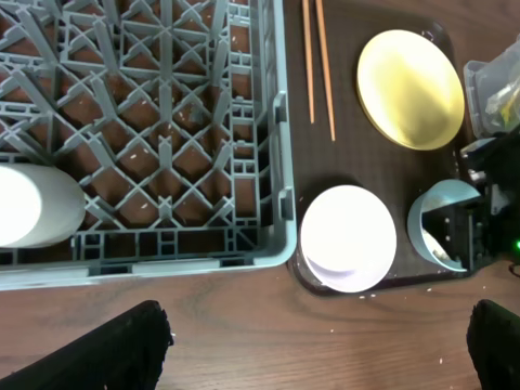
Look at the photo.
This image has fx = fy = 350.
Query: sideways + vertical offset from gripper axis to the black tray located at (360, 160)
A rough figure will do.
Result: Move the gripper 62 millimetres right and 94 millimetres down.
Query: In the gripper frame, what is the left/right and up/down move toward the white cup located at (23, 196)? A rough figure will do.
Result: In the gripper's own frame, pointing the fingers straight at the white cup located at (23, 196) calls for a shift of 204 millimetres left and 36 millimetres down.
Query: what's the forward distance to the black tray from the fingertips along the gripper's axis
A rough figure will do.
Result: Approx. 374 millimetres.
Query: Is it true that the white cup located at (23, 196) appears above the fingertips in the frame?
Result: Yes.
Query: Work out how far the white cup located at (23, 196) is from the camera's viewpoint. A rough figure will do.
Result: Looks like 245 millimetres.
